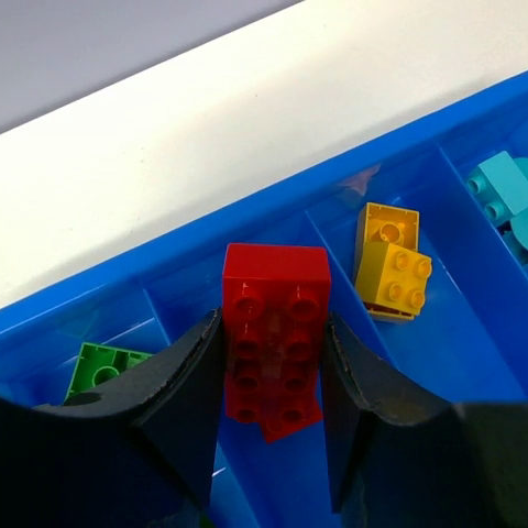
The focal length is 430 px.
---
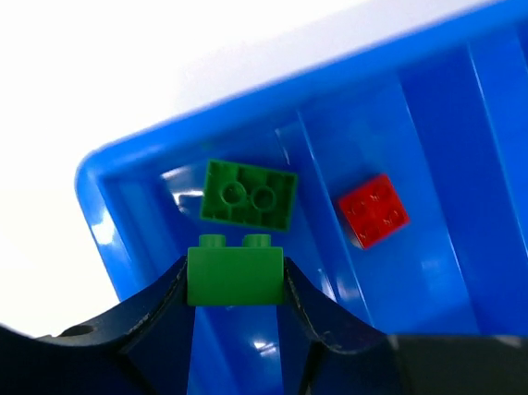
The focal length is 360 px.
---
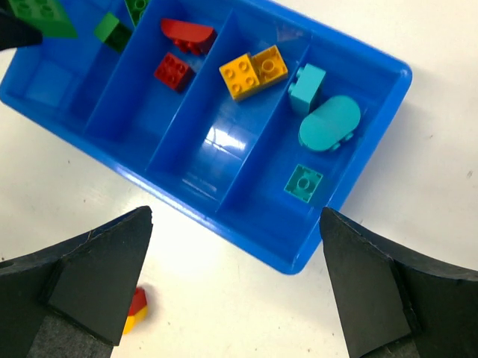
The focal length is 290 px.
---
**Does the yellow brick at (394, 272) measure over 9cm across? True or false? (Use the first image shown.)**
false

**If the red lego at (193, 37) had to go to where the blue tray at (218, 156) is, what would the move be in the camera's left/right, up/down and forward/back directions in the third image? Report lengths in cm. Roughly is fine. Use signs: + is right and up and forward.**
(2, -12, 3)

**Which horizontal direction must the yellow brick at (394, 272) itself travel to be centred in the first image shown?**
left

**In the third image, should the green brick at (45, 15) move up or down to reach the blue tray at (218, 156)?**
down

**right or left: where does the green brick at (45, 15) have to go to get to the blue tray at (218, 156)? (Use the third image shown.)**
right

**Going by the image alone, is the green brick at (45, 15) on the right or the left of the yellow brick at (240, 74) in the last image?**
left

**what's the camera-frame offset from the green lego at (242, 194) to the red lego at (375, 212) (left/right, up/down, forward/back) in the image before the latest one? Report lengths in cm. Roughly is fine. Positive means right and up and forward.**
(7, -1, 1)

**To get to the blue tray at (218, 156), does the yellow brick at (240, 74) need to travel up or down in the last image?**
down

